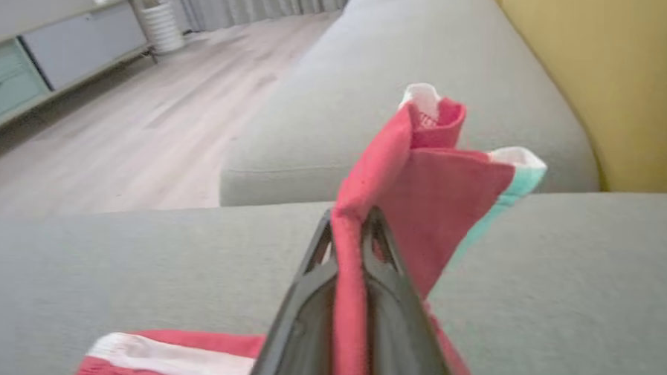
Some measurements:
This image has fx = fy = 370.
The depth of the point at <246, 331> is 26.1 centimetres.
The 3D distance between the point at <172, 245> and the point at <494, 143> comes to 39.5 centimetres.
From the lens, the point at <172, 245> is about 37.4 centimetres away.
The point at <152, 199> sits 121.7 centimetres from the camera.
